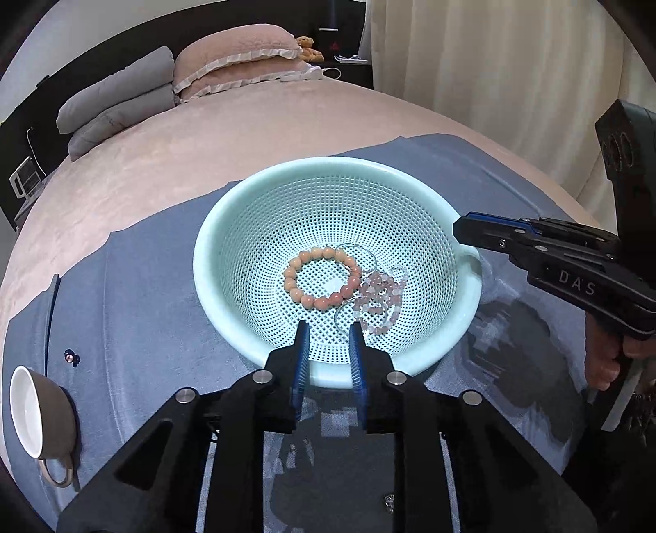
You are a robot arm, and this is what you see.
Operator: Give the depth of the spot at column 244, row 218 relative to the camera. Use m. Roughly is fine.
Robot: Roughly 0.21 metres.
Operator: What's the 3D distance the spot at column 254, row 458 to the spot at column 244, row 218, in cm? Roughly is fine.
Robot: Looks like 19 centimetres.
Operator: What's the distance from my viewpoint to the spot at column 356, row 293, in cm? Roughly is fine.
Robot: It's roughly 23 centimetres from the lens.
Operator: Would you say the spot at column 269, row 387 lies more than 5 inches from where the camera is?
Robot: No.
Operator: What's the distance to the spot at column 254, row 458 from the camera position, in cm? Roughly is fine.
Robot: I'd estimate 5 centimetres.
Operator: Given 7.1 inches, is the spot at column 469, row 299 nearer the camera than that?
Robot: Yes.
